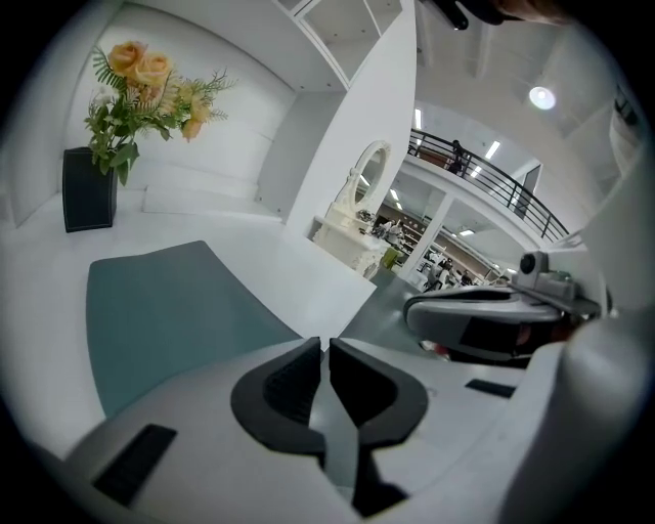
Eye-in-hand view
What is the distance between the camera and the spot at pixel column 286, row 150? Round it. Reply in plain English. Answer: The range from the camera to the spot at pixel column 286, row 150 is 49 cm.
What is the distance between the camera and the spot at pixel column 443, row 286? Round it. Reply in plain English. Answer: The range from the camera to the spot at pixel column 443, row 286 is 229 cm.
What is the distance between the camera and the spot at pixel column 205, row 199? Round it. Reply in plain English. Answer: The range from the camera to the spot at pixel column 205, row 199 is 37 cm.
What is the distance between the camera and the spot at pixel column 256, row 208? Round it. Reply in plain English. Answer: The range from the camera to the spot at pixel column 256, row 208 is 50 cm.
What is the distance between the camera and the spot at pixel column 374, row 169? Round it. Reply in plain English. Answer: The range from the camera to the spot at pixel column 374, row 169 is 141 cm.
